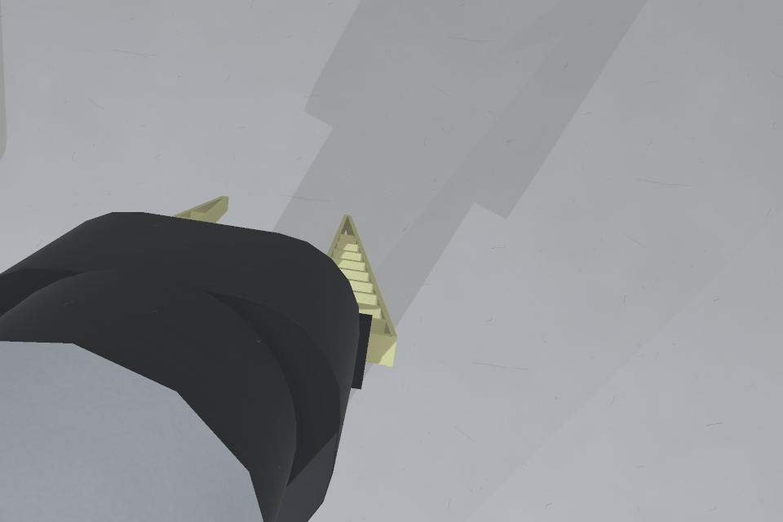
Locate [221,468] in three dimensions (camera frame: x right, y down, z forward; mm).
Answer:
(-23, 29, 116)

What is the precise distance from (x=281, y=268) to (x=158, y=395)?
0.230 feet

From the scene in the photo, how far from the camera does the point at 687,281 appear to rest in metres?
0.520

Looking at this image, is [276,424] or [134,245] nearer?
[276,424]

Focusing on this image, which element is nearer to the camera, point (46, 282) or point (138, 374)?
point (138, 374)

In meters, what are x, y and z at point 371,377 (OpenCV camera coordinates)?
(-0.012, 0.069, 0.500)

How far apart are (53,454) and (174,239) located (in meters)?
0.099

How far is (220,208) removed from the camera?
328mm

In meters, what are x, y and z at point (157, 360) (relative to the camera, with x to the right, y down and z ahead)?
(-0.036, 0.015, 0.129)

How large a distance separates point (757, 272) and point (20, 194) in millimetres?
469

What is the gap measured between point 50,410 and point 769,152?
1.779ft

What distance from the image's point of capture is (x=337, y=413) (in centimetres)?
16.8

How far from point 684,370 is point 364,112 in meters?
0.261

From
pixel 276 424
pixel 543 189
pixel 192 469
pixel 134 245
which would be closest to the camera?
pixel 192 469

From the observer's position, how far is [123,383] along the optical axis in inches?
4.50

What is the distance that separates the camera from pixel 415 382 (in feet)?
1.637

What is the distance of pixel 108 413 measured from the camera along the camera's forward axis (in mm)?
107

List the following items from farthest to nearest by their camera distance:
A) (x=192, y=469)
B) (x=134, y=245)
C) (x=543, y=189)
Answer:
(x=543, y=189) → (x=134, y=245) → (x=192, y=469)

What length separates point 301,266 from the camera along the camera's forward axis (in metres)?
0.190

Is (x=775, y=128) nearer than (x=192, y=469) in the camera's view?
No

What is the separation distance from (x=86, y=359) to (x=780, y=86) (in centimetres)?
56.2

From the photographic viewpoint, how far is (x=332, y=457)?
0.561 feet

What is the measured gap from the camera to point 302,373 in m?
0.166
